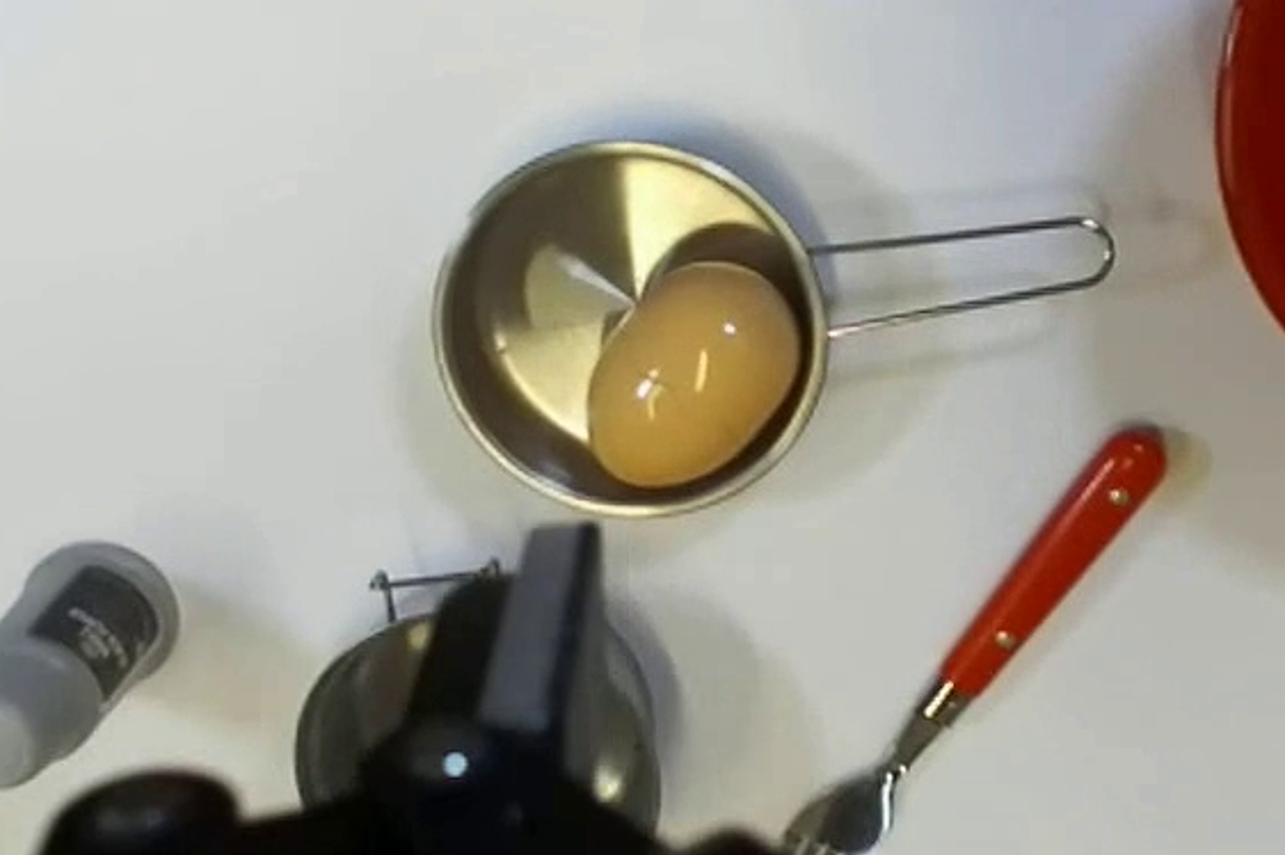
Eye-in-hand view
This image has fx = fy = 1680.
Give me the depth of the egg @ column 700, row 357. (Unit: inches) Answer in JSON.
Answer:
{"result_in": 16.0}
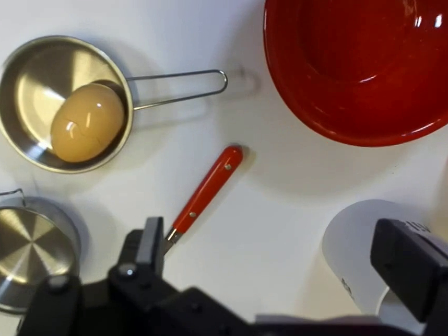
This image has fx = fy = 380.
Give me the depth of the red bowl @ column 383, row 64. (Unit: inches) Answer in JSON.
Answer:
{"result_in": 11.5}
